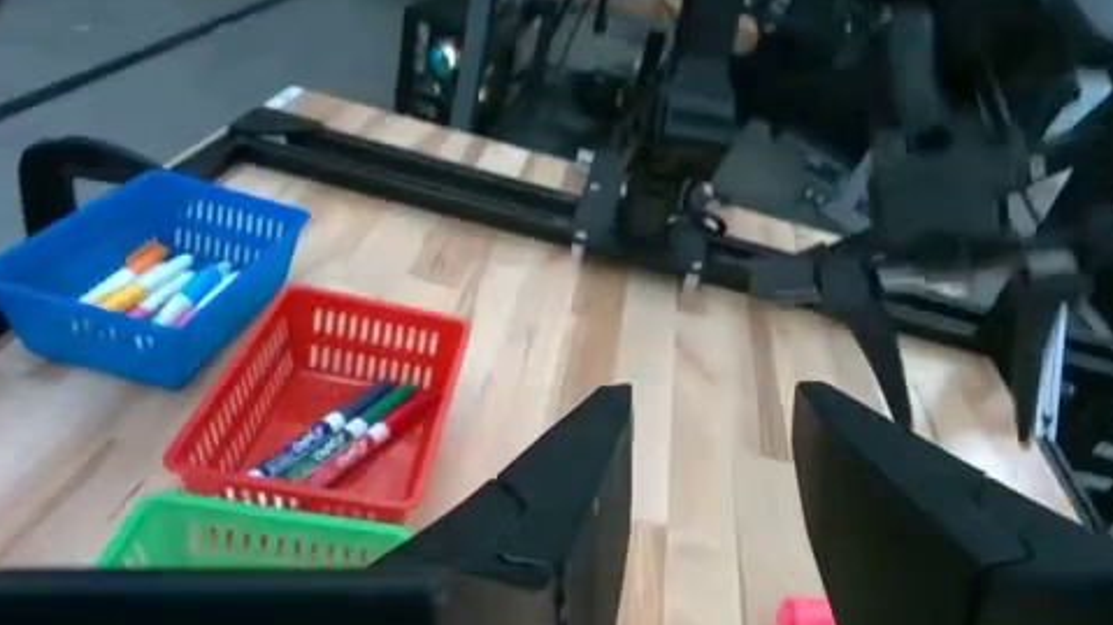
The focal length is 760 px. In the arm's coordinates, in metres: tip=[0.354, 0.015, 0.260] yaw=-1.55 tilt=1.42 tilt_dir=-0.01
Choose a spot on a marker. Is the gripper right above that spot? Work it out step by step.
Marker: at (298, 444)
Going straight down, the gripper lands: below the picture
Gap right in the picture ≈ -0.155 m
Gap up in the picture ≈ 0.226 m
Picture right, in the arm's axes = (cos(yaw), sin(yaw)) = (cos(-1.55), sin(-1.55)) = (0.021, -1.000)
Picture up, in the arm's axes = (-sin(yaw), cos(yaw)) = (1.000, 0.021)
Move = gap right × picture right + gap up × picture up = -0.155 × (0.021, -1.000) + 0.226 × (1.000, 0.021) = (0.223, 0.160) m
Target = tip + move = (0.354, 0.015) + (0.223, 0.160) = (0.577, 0.175) m
Distance to move = √(0.223² + 0.160²) = 0.274 m
Lined up (within 0.02 m)? 0.274 ≥ 0.02, so no
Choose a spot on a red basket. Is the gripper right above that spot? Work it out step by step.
Red basket: at (333, 342)
Going straight down, the gripper lands: below the picture
Gap right in the picture ≈ -0.165 m
Gap up in the picture ≈ 0.303 m
Picture right, in the arm's axes = (cos(yaw), sin(yaw)) = (cos(-1.55), sin(-1.55)) = (0.021, -1.000)
Picture up, in the arm's axes = (-sin(yaw), cos(yaw)) = (1.000, 0.021)
Move = gap right × picture right + gap up × picture up = -0.165 × (0.021, -1.000) + 0.303 × (1.000, 0.021) = (0.300, 0.171) m
Target = tip + move = (0.354, 0.015) + (0.300, 0.171) = (0.654, 0.186) m
Distance to move = √(0.300² + 0.171²) = 0.345 m
Lined up (within 0.02 m)? 0.345 ≥ 0.02, so no
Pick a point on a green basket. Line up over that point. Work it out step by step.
Green basket: at (184, 530)
Going straight down, the gripper lands: below the picture
Gap right in the picture ≈ -0.167 m
Gap up in the picture ≈ 0.140 m
Picture right, in the arm's axes = (cos(yaw), sin(yaw)) = (cos(-1.55), sin(-1.55)) = (0.021, -1.000)
Picture up, in the arm's axes = (-sin(yaw), cos(yaw)) = (1.000, 0.021)
Move = gap right × picture right + gap up × picture up = -0.167 × (0.021, -1.000) + 0.140 × (1.000, 0.021) = (0.136, 0.170) m
Target = tip + move = (0.354, 0.015) + (0.136, 0.170) = (0.490, 0.185) m
Distance to move = √(0.136² + 0.170²) = 0.218 m
Lined up already (within 0.02 m)? 0.218 ≥ 0.02, so no
